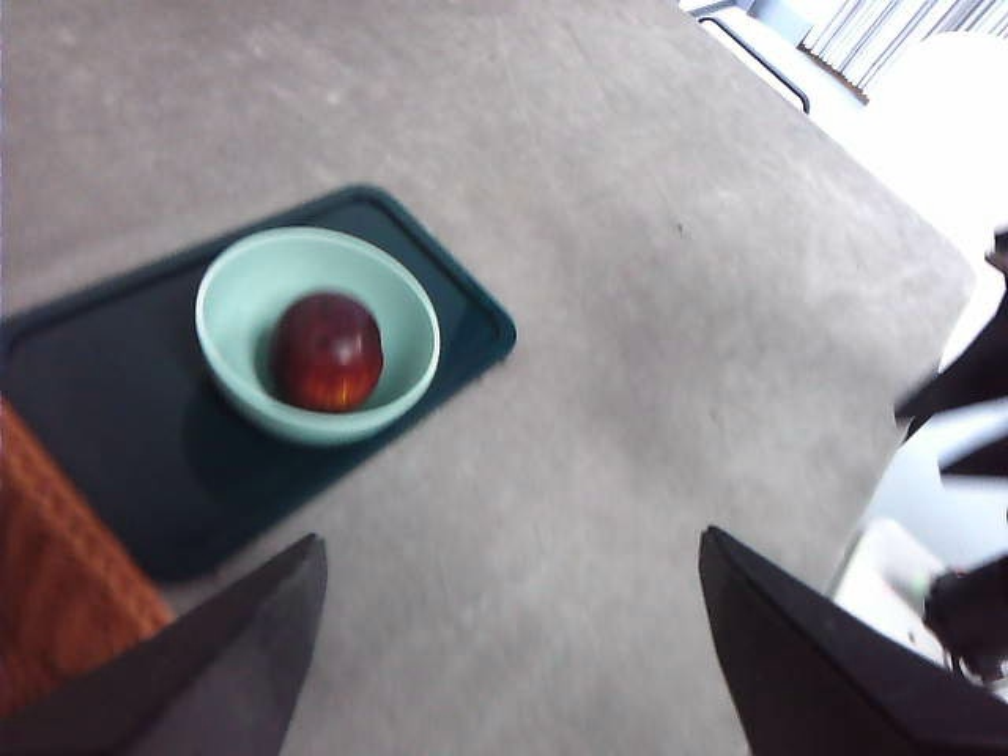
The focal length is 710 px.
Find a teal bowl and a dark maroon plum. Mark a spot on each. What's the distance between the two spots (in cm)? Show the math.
Teal bowl: at (249, 290), depth ≈ 39.2 cm
Dark maroon plum: at (328, 352), depth ≈ 36.0 cm
Offset across the image ≈ 6.2 cm
Depth offset = 39.2 − 36.0 = 3.2 cm
Distance = √(offset across the image² + depth offset²) = √(6.2² + 3.2²) = 7.0 cm
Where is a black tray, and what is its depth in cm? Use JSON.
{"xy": [95, 427], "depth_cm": 34.9}
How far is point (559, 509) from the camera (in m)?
0.429
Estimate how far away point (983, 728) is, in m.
0.068
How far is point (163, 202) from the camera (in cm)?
44.2
